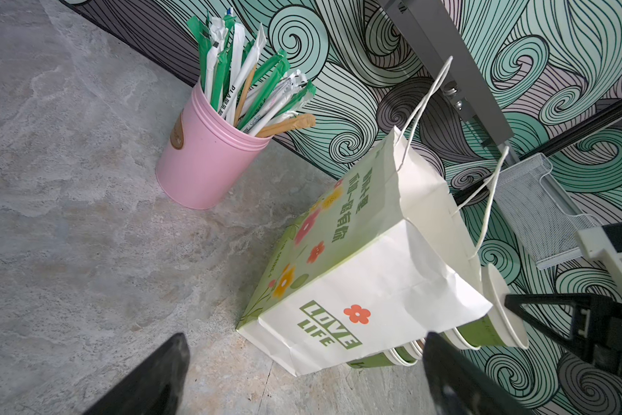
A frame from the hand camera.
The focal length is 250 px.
| fingertip distance (the cup seen at column 209, row 153) (m) | 0.255 |
| L/R of the bag seen at column 371, row 277 w.r.t. gripper | right |
| the bag seen at column 371, row 277 distance from lens (m) | 0.215 |
